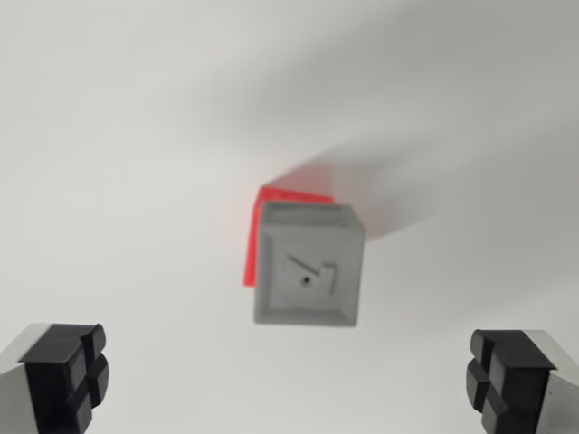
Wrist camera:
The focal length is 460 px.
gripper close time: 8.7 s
(1) Taking depth into account, what's the distance between point (437, 20) and the grey cube at pixel (308, 264)?
Solution: Around 0.183 m.
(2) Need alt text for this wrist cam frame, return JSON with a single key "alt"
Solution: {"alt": "A grey block partly covering a red object on a white surface, with black gripper fingers at the lower corners"}
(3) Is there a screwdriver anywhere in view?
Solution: No, there's no screwdriver in view.
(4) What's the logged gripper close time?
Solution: 8.7 s
(5) If I'm looking through this camera, how far away is the grey cube at pixel (308, 264)?
Solution: Estimated at 0.229 m.
(6) Is the gap between the camera and point (26, 274) smaller than 0.6 m? Write 1 for yes and 0 for no.
Solution: 1
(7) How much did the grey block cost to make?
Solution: Can't tell from a photo.
